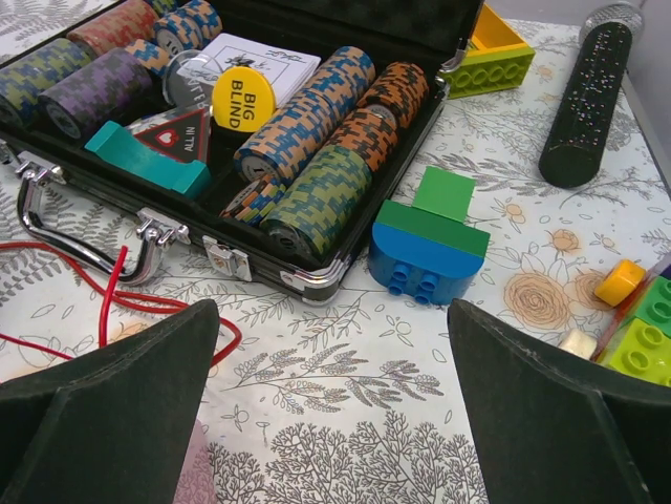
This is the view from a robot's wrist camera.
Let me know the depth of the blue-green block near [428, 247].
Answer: 22.6 cm
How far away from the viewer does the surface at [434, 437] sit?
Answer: 20.0 cm
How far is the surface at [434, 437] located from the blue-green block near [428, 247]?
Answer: 9.7 cm
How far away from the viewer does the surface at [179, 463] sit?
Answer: 11.5 cm
